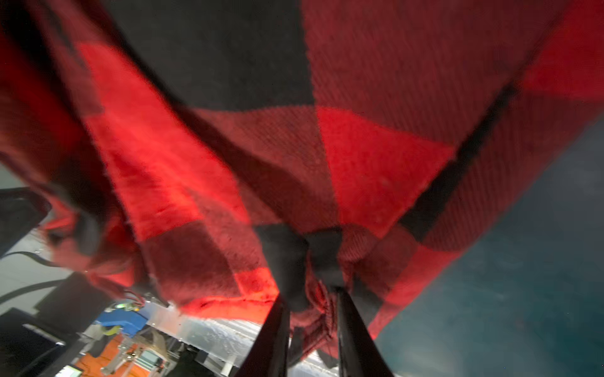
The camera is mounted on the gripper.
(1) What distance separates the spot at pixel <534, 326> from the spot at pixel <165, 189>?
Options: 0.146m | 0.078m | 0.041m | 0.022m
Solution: 0.146m
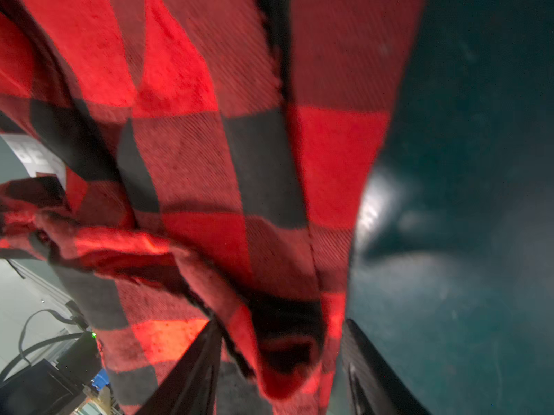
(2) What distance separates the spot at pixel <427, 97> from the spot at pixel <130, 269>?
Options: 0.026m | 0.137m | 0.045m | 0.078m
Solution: 0.137m
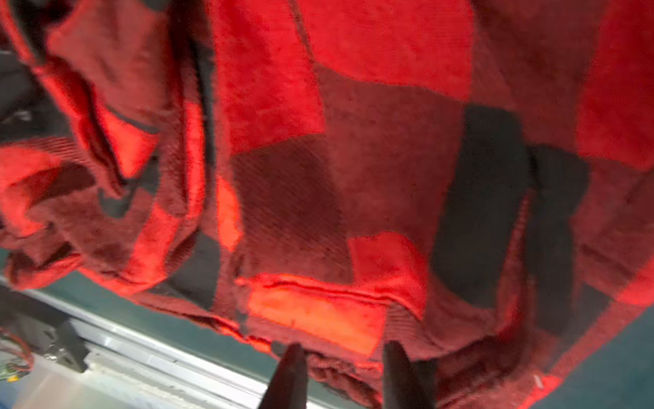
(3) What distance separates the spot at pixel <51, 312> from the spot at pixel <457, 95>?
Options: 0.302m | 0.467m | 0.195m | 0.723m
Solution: 0.302m
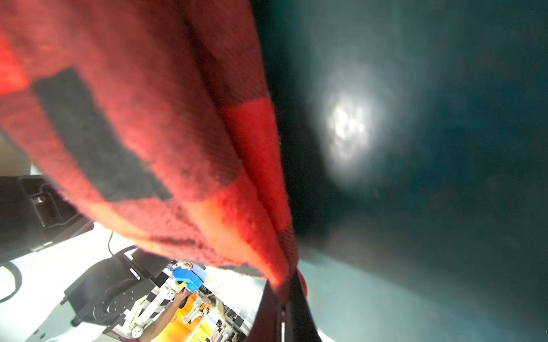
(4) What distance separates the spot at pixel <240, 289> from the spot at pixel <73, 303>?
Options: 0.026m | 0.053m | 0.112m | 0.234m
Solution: 0.234m
